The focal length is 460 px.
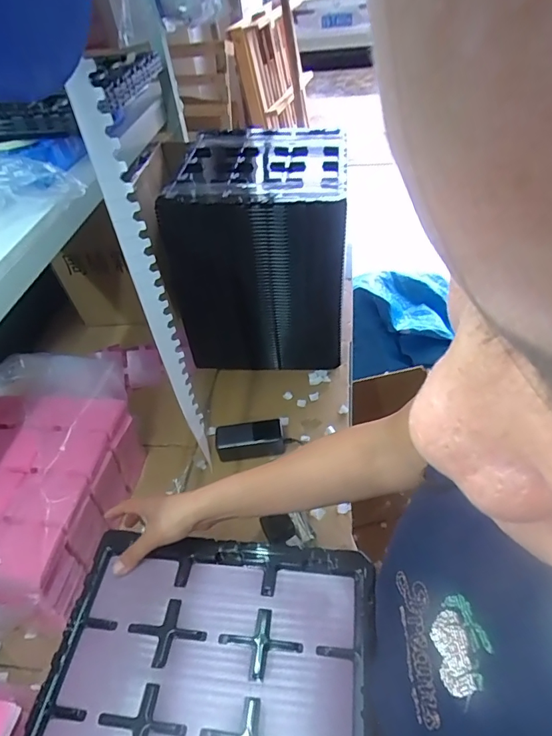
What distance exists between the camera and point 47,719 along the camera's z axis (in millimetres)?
447

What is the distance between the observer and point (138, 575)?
21.48 inches

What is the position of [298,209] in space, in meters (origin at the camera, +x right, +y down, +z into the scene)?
(0.038, -0.263, 0.764)

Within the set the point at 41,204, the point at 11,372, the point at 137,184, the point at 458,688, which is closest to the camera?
the point at 458,688

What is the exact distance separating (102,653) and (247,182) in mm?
744

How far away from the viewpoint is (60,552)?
25.02 inches

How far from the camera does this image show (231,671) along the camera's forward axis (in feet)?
1.529

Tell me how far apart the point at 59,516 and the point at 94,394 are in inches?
8.45

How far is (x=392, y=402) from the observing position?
4.295 ft

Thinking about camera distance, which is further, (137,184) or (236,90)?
(236,90)

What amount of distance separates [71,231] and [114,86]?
0.814 feet

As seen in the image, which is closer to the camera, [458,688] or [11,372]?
[458,688]

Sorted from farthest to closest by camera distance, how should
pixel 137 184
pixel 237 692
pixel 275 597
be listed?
1. pixel 137 184
2. pixel 275 597
3. pixel 237 692

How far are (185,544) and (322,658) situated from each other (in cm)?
20.1

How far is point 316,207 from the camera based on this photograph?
76.2 centimetres

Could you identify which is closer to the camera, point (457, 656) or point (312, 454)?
point (457, 656)

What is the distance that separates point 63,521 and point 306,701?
1.298 feet

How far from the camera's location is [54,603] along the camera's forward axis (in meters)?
0.623

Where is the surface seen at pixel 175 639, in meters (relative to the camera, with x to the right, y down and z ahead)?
(-0.107, 0.291, 0.492)

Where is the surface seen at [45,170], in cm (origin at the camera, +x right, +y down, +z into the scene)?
(-32.5, -27.8, 64.7)

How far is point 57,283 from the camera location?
1080mm

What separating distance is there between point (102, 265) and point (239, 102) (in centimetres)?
172.5

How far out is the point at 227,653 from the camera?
0.478 meters
